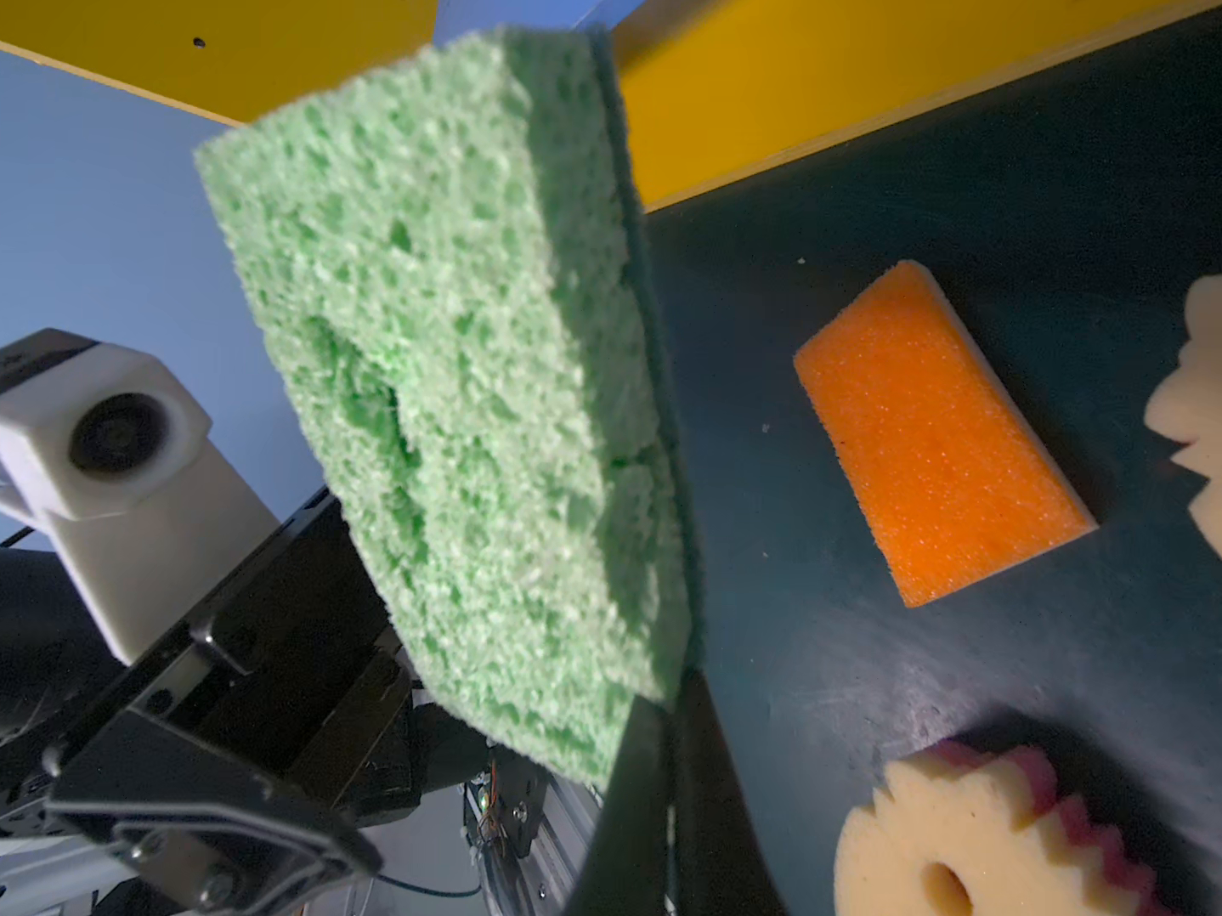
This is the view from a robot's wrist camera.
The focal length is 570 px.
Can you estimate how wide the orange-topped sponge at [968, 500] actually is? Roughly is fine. The real-world width of the orange-topped sponge at [968, 500] is close to 7 centimeters.
